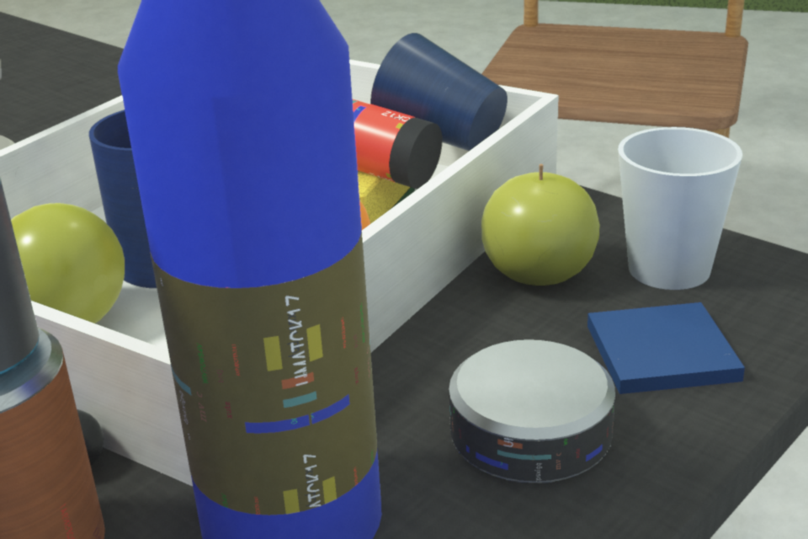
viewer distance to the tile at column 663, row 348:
62.8 cm.
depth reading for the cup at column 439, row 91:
76.0 cm.
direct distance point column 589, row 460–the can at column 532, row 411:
3.8 cm.
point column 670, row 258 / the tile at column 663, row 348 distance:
8.1 cm.
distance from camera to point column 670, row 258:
68.7 cm.
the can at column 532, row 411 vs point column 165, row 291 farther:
The can at column 532, row 411.
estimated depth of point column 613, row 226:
78.0 cm.
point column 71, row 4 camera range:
410.1 cm.
